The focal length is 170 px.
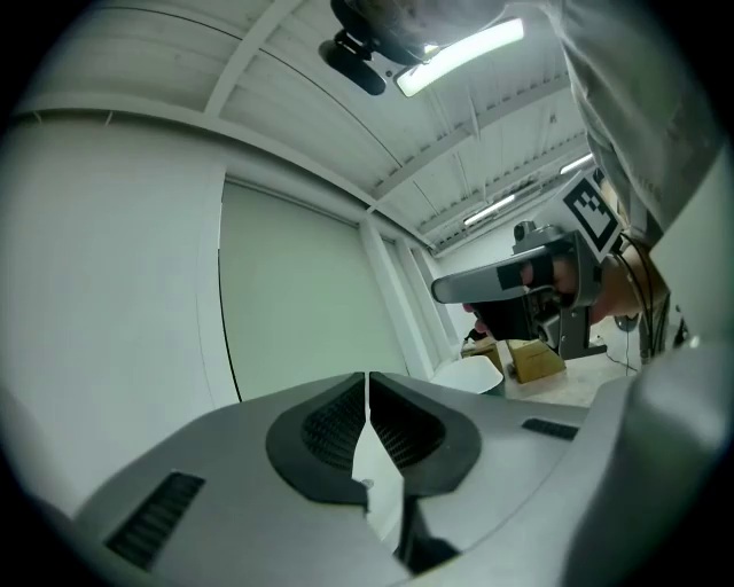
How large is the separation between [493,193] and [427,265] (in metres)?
1.915

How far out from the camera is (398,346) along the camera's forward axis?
70.08 inches

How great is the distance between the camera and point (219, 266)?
733 millimetres

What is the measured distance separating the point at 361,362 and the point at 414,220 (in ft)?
9.282

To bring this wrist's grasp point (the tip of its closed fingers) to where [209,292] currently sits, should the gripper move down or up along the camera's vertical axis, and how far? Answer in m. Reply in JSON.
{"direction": "up", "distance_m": 0.050}

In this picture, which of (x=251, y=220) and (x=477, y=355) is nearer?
(x=251, y=220)

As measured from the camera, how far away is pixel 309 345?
993mm

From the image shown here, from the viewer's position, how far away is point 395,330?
1852 mm

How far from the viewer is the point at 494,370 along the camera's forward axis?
44.03 inches

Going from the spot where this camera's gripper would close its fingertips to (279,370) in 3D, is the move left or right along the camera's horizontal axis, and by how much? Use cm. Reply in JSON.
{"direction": "left", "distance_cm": 44.9}

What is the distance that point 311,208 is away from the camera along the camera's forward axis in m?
1.534

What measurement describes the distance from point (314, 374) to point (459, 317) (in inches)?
158.40

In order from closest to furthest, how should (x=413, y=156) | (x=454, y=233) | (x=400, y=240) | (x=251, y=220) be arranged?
(x=251, y=220), (x=413, y=156), (x=400, y=240), (x=454, y=233)

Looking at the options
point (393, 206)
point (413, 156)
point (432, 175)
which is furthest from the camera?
point (393, 206)

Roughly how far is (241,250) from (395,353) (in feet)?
5.110

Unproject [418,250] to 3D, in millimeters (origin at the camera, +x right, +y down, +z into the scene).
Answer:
(1119, -888, 3562)

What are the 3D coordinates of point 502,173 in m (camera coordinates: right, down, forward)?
(2.495, -2.157, 2.294)

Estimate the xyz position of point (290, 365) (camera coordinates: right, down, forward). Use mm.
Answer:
(-403, 395, 854)

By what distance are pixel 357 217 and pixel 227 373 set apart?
1.978 metres

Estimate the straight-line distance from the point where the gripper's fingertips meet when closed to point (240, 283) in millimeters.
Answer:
974

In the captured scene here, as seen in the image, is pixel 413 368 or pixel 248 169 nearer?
pixel 248 169

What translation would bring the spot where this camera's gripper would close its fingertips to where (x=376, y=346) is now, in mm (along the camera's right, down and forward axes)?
(91, 433, 1383)

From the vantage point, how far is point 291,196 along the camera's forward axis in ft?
4.428

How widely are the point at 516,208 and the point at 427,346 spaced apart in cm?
400.8

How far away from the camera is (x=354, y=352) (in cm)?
126.6

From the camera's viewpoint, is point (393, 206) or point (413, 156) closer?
point (413, 156)

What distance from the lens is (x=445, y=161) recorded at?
183.4 centimetres
